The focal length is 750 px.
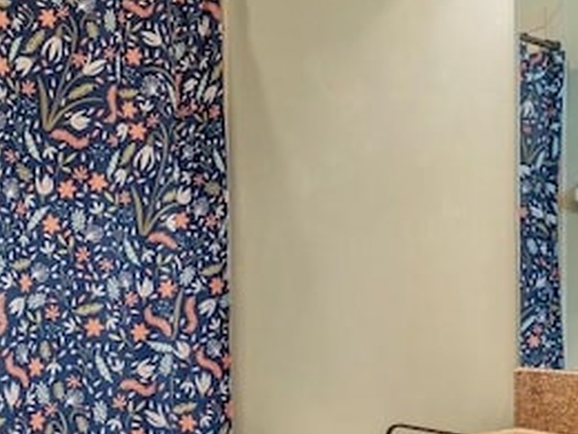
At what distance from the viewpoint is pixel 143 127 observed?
67.1 inches

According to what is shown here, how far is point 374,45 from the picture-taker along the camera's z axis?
5.10ft

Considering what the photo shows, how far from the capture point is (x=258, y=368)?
1760 mm

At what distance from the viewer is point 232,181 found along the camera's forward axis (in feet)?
6.13

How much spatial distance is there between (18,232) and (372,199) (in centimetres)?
71

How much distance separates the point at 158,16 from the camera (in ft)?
5.79

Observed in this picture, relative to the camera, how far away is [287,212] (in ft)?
5.63

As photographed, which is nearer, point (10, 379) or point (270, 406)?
point (10, 379)

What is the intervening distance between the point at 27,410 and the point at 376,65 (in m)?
0.98

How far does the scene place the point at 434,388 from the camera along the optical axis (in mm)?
1384

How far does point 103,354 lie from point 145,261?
23 centimetres

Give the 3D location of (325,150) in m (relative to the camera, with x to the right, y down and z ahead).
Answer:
(0.07, -0.13, 1.64)

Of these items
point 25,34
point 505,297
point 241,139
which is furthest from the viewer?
point 241,139

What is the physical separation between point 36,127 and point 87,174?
0.46 ft

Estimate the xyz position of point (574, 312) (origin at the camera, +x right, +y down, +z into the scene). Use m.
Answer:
(0.45, 0.16, 1.25)

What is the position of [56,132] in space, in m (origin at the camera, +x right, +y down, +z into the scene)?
(-0.49, -0.17, 1.57)

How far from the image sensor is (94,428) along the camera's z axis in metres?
1.54

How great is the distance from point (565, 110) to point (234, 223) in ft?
2.69

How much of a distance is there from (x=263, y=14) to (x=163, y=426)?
3.19 feet

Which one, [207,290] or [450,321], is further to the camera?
[207,290]

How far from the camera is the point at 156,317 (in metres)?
1.66

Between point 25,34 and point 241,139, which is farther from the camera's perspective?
point 241,139

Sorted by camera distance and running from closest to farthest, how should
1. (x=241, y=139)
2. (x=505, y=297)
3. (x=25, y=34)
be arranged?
(x=505, y=297) → (x=25, y=34) → (x=241, y=139)
